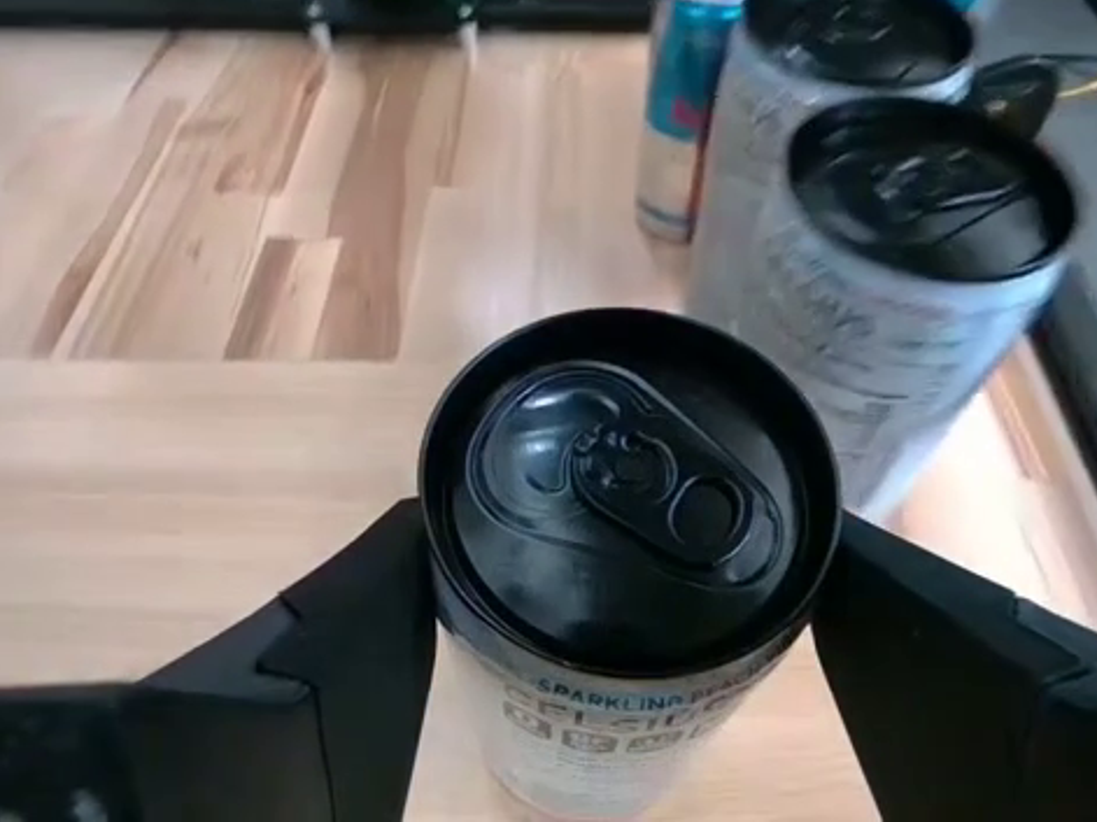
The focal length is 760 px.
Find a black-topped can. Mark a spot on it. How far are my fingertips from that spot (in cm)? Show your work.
Where the fingertips would meet: pixel (642, 532), depth ≈ 10.9 cm
Black-topped can: pixel (630, 485), depth ≈ 9.6 cm
Forward = object depth - fingertip depth = 9.6 - 10.9 = -1.3 cm
Right of the fingertips ≈ -0.3 cm
Down from the fingertips ≈ -0.8 cm
Total distance = √(forward² + right² + down²) = √((-1.3)² + (-0.3)² + (-0.8)²) = 1.6 cm
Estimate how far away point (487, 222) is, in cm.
43.8
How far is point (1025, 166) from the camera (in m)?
0.149
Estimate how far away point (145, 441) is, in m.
0.295
